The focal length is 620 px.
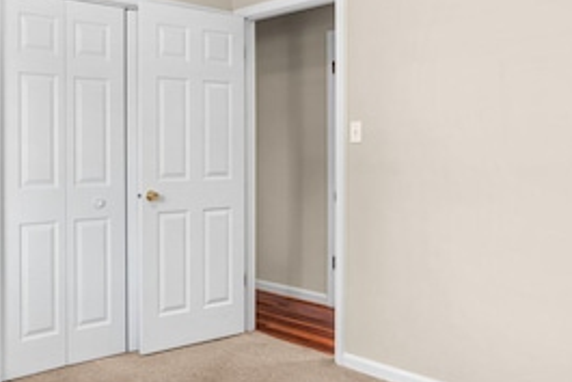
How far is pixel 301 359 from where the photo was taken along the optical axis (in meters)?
3.81

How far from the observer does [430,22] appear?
3.26m

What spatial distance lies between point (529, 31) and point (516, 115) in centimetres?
38

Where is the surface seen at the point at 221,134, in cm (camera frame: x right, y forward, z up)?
(-45, 408, 38)

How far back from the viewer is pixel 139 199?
3681 millimetres

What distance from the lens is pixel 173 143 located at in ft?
12.5

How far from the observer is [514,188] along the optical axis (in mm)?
3024

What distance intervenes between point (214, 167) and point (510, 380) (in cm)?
206

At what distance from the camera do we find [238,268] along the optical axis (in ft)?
14.0

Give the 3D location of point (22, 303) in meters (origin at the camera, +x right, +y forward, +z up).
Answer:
(-1.44, 3.24, -0.61)

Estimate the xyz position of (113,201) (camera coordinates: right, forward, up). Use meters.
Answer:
(-1.06, 3.65, -0.06)

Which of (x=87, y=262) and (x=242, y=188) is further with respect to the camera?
(x=242, y=188)

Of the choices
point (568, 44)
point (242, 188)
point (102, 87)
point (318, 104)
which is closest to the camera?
point (568, 44)

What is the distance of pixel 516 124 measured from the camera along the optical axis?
300 cm

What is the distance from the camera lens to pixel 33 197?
10.7 ft

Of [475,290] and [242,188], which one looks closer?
[475,290]

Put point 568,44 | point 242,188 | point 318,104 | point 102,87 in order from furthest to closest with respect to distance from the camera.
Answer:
point 318,104 > point 242,188 > point 102,87 > point 568,44

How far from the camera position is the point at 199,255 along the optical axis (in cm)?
400

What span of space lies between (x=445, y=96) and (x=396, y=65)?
1.10 ft

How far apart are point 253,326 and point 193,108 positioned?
5.18ft

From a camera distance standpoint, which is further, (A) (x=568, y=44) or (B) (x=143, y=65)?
(B) (x=143, y=65)

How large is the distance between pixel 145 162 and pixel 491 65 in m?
1.96

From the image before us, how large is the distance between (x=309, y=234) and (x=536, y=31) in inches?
109
